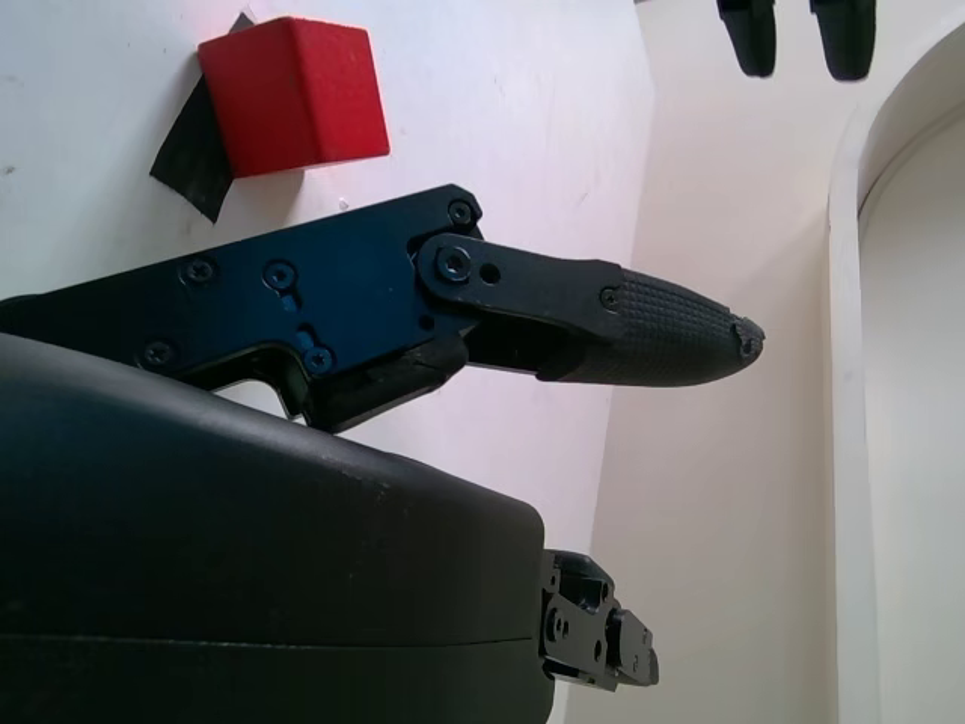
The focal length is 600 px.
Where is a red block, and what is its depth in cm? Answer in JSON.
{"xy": [293, 83], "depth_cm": 20.1}
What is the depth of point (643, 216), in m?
0.695
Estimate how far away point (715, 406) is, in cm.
55.2
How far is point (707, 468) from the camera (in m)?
0.532
